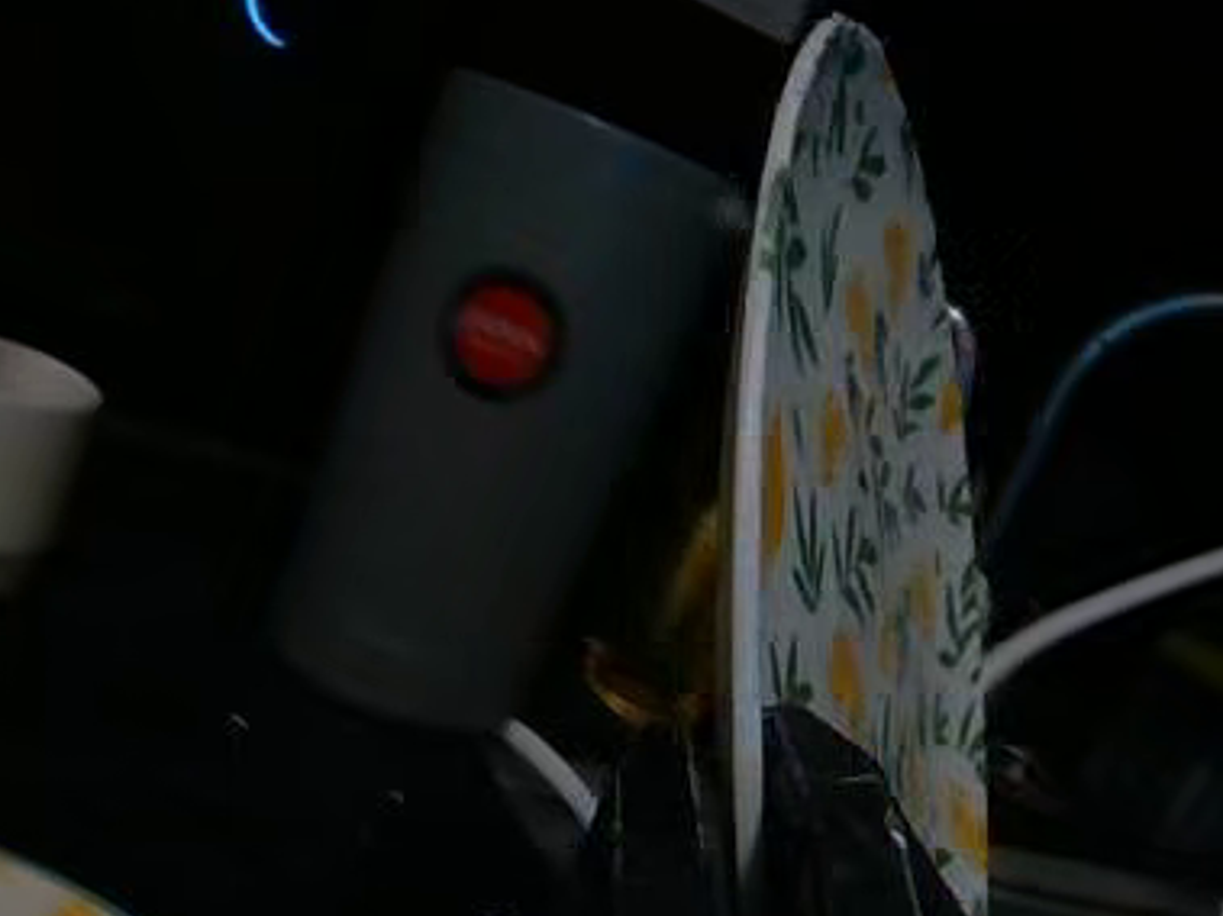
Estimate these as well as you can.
Question: Judging by the image, how wide do you think the red label is?
Answer: 3.7 centimetres

